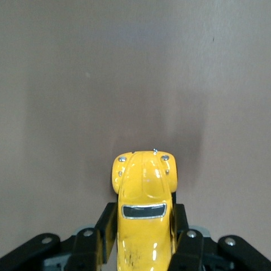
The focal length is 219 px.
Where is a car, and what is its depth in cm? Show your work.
Location: (143, 208)
Edges: (118, 210), (172, 210)
Span in the image = 172 - 118 = 54 px
True span ~ 3.5 cm
Distance from the camera = focal length * true span / span in the image = 219 * 3.5 / 54 = 14.2 cm
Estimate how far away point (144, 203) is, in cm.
13.9
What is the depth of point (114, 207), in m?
0.149
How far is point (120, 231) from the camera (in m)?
0.137
